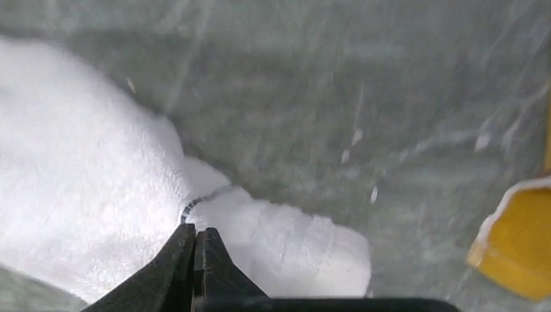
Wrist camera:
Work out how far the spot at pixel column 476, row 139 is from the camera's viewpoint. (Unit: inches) Roughly 12.3 inches from the viewpoint.
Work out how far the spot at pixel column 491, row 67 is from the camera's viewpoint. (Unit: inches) Roughly 12.4 inches from the viewpoint.
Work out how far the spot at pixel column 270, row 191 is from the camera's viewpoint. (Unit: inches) Roughly 12.5 inches from the viewpoint.
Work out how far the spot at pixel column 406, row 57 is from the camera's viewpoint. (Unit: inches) Roughly 12.6 inches from the viewpoint.
